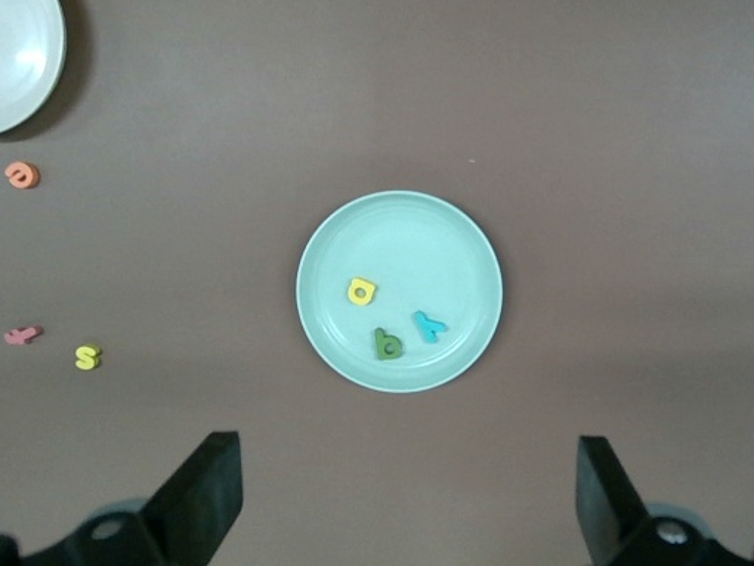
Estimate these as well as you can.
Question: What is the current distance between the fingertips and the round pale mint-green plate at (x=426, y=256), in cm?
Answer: 40.6

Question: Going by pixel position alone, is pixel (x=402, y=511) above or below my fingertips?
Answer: below

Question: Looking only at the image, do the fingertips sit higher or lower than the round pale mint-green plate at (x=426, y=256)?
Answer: lower

